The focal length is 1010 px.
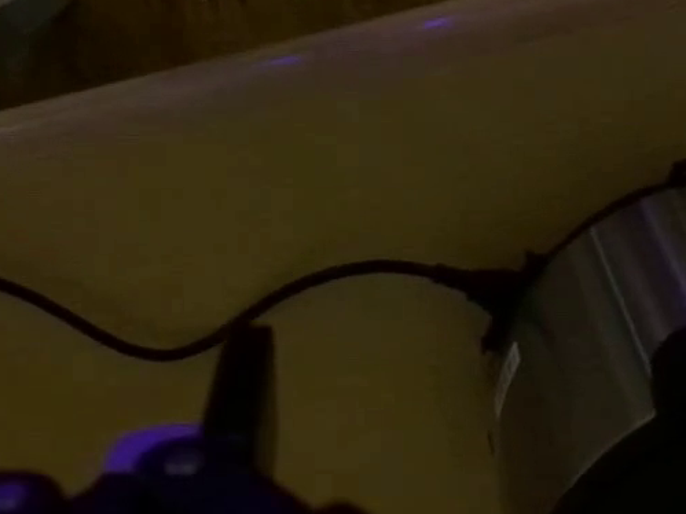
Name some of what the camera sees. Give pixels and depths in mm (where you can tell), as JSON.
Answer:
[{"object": "cable", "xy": [360, 267]}, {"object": "pressure cooker", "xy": [633, 320], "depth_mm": 470}]

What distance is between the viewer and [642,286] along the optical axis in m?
0.485

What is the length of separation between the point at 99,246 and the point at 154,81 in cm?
10.8

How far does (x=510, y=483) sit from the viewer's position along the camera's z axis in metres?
0.500

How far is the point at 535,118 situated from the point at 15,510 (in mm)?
492

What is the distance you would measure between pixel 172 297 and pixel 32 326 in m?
0.093

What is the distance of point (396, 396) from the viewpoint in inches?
25.74

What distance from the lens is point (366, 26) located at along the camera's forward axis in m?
0.561

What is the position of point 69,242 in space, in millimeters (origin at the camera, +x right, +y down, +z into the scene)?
(-165, -9, 615)

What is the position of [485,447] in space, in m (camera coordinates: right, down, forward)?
(0.095, 0.127, 0.668)

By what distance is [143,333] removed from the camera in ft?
2.107

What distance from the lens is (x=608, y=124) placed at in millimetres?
564

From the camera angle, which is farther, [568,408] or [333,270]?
[333,270]

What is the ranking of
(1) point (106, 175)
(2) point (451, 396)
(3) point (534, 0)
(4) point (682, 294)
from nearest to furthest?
(4) point (682, 294) < (3) point (534, 0) < (1) point (106, 175) < (2) point (451, 396)

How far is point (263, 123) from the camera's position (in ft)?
1.880

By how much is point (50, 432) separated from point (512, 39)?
398 millimetres

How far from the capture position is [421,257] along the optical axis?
608 millimetres

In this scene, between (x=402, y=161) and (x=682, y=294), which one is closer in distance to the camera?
(x=682, y=294)
